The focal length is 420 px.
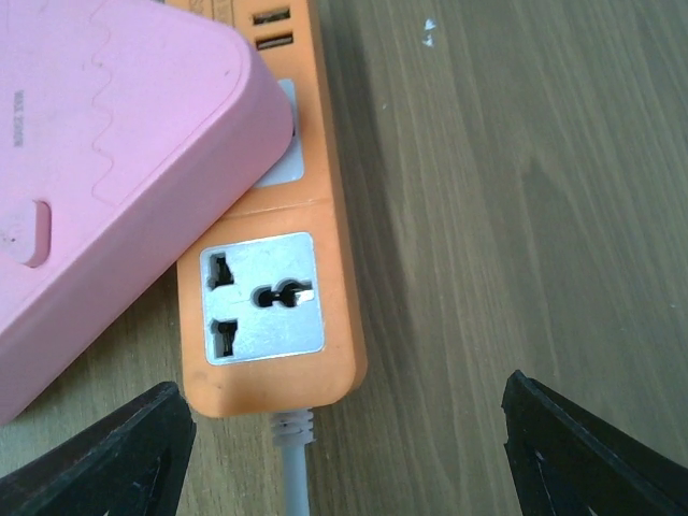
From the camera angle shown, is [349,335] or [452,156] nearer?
[349,335]

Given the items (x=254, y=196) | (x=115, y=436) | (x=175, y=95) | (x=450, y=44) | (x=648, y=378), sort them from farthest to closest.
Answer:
(x=450, y=44) → (x=648, y=378) → (x=254, y=196) → (x=175, y=95) → (x=115, y=436)

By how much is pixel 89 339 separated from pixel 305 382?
60mm

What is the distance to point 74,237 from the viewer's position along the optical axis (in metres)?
0.095

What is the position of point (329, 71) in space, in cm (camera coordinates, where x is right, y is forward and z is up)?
(-0.7, 18.2, 8.2)

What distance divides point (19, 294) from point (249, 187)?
0.200 ft

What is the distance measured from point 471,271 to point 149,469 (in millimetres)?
135

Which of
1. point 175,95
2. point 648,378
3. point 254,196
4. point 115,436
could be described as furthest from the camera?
point 648,378

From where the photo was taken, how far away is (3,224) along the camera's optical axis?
0.321ft

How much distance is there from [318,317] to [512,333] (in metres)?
0.095

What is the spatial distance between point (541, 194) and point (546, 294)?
1.81 inches

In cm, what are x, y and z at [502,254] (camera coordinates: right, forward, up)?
(6.7, 17.9, 0.2)

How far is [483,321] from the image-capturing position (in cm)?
16.9

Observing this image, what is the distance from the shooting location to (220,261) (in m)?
0.123

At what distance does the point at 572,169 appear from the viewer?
19.7cm

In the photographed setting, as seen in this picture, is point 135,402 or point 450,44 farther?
point 450,44

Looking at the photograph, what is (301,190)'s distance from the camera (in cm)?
12.2

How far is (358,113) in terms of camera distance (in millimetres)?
180

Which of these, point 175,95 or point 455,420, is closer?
point 175,95

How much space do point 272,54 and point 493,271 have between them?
118 mm

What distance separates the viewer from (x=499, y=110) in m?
0.196

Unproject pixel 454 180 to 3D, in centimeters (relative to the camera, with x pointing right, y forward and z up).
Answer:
(4.7, 18.2, 3.4)

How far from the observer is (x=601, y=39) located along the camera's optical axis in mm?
221
